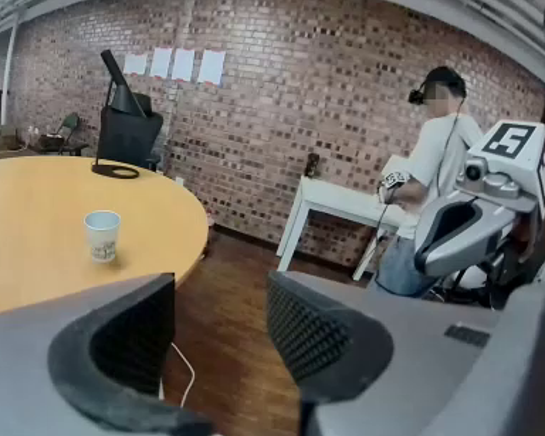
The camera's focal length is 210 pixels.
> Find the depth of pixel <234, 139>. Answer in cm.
168.9
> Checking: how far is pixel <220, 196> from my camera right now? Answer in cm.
188.9
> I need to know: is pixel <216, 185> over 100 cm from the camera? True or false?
True
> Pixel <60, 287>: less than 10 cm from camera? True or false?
False
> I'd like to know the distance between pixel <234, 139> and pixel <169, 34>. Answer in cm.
119.4
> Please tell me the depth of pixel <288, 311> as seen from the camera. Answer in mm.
96
